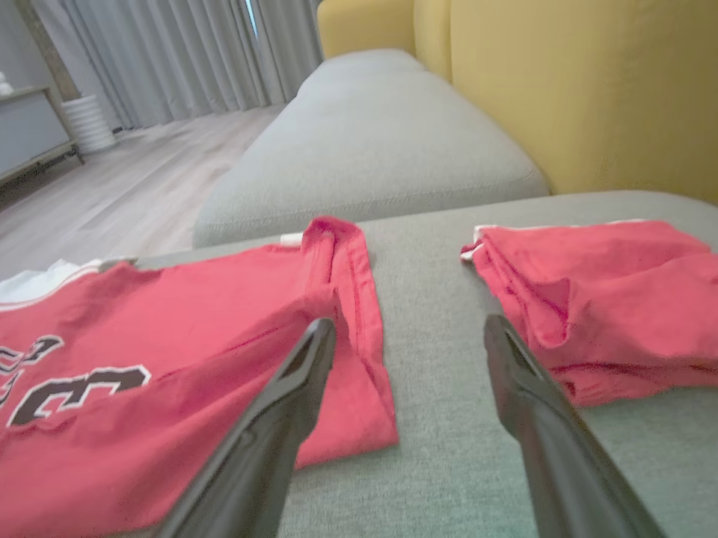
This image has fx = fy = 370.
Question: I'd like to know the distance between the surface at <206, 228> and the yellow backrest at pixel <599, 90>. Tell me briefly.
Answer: Estimated: 562 mm.

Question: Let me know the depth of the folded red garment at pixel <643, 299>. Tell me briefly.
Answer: 164 mm.

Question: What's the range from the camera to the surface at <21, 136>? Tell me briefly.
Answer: 2283 mm, roughly.

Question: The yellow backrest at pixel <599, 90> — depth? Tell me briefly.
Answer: Looks like 436 mm.

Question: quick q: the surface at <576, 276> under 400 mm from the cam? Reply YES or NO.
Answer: YES.

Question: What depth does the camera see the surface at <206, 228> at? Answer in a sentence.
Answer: The surface at <206, 228> sits about 576 mm away.

